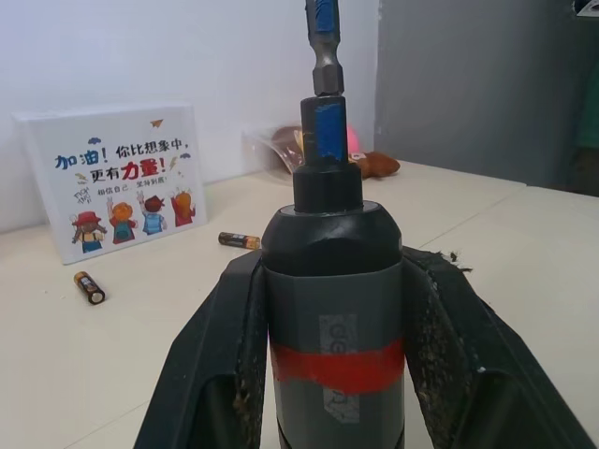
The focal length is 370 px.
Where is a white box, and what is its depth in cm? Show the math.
Location: (116, 178)
Endpoints: (40, 190), (196, 143)
Size in pixels = √((196 − 40)² + (190 − 143)²) = 163 px
Physical size ≈ 17.0 cm
Depth = focal length × physical size / size in pixels = 370 × 17.0 / 163 = 38.6 cm
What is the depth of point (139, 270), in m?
0.38
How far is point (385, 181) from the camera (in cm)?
65.1
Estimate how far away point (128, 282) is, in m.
0.36
